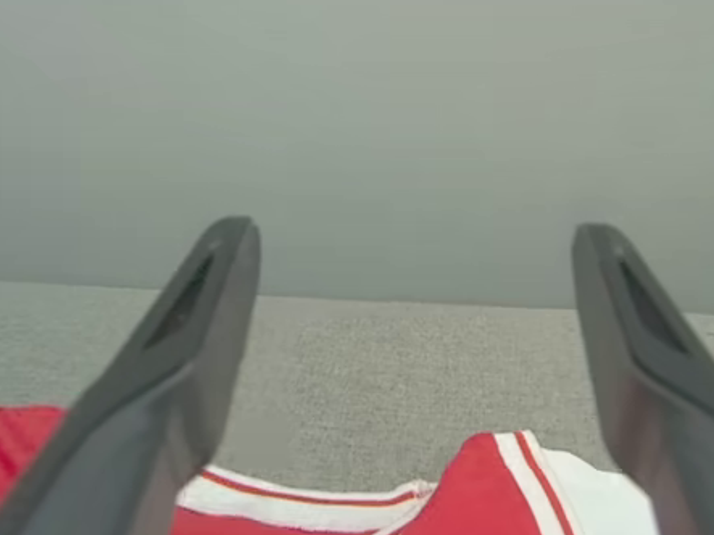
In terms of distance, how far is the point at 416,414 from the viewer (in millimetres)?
375

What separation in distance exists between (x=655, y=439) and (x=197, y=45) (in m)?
0.549

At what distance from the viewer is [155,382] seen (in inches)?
3.39

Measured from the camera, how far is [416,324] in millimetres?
438

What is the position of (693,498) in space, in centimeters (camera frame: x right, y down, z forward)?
(3.0, 2.1, 7.2)

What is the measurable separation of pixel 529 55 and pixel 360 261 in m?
0.236

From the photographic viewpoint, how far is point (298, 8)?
1.763 feet

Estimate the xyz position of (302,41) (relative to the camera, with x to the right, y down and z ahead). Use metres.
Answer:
(-0.039, -0.162, 0.552)

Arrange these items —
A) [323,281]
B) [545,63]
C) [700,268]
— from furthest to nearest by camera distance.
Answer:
[323,281] → [700,268] → [545,63]

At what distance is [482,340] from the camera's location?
16.53 inches

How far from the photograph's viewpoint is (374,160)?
60.5cm

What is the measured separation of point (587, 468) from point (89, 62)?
18.77 inches

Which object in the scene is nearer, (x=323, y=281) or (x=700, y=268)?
(x=700, y=268)

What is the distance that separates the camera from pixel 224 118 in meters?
0.612

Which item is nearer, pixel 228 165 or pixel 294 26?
pixel 294 26

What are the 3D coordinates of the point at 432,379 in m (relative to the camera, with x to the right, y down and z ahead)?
(0.038, 0.054, 0.397)

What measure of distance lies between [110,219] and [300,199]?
0.188m

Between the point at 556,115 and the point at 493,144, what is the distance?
51 mm

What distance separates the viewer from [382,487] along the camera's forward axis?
34.2 cm

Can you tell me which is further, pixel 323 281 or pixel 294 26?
pixel 323 281

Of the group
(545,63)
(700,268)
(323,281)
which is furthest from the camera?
(323,281)

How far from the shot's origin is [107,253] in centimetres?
74.3

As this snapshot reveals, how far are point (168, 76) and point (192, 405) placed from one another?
0.552 meters
